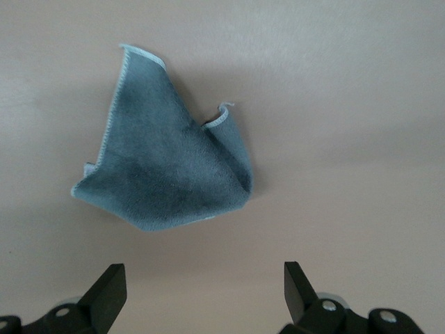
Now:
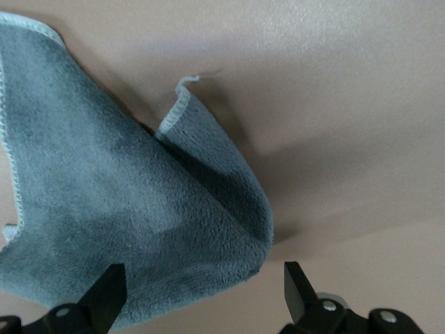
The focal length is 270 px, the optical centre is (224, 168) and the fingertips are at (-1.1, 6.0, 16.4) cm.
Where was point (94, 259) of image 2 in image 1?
[150, 189]
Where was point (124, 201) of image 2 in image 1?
[176, 159]
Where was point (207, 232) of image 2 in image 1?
[221, 184]
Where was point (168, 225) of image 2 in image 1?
[200, 176]
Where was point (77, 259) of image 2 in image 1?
[140, 188]
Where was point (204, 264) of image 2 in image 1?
[217, 198]
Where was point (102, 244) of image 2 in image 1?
[156, 182]
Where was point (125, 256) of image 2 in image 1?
[169, 190]
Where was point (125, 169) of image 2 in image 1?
[187, 141]
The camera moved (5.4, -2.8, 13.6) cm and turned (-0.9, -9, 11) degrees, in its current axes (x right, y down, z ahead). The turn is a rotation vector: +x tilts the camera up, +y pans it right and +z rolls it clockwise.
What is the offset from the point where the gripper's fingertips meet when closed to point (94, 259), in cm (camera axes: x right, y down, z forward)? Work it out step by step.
In image 1: (150, 189)
Lens distortion: small
Without the rotation = (150, 189) rotated by (0.9, 9, -11) degrees = (199, 194)
Parallax in x = 199 - 94 = 105 px
Pixels from centre = 199 - 224 = -25 px
Depth = (focal length * move right - pixels from centre * move ahead) / parallax = (270 * 5.4 - (-25) * 13.6) / 105 = (1458 - (-340)) / 105 = 1798 / 105 = 17.1 cm
Right of the camera = (x - centre x) * depth / focal length = (94 - 224) * 17.1 / 270 = -8.2 cm
Down from the camera = (y - centre y) * depth / focal length = (259 - 168) * 17.1 / 270 = 5.8 cm
Offset = (right, down, depth) - fingertips = (-8.2, 5.8, 17.1) - (-1.1, 6.0, 16.4) = (-7.1, -0.2, 0.7) cm
Is that point where the fingertips would close? no
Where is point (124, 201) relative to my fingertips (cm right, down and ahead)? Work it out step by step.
In image 1: (176, 159)
Lens distortion: small
Without the rotation = (176, 159) rotated by (0.9, 9, -11) degrees = (217, 160)
Parallax in x = 217 - 124 = 93 px
Pixels from centre = 217 - 224 = -7 px
Depth = (focal length * move right - pixels from centre * move ahead) / parallax = (270 * 5.4 - (-7) * 13.6) / 93 = (1458 - (-95.2)) / 93 = 1553.2 / 93 = 16.7 cm
Right of the camera = (x - centre x) * depth / focal length = (124 - 224) * 16.7 / 270 = -6.2 cm
Down from the camera = (y - centre y) * depth / focal length = (201 - 168) * 16.7 / 270 = 2.0 cm
Offset = (right, down, depth) - fingertips = (-6.2, 2.0, 16.7) - (-1.1, 6.0, 16.4) = (-5.1, -4.0, 0.3) cm
Is that point where the fingertips would close? no
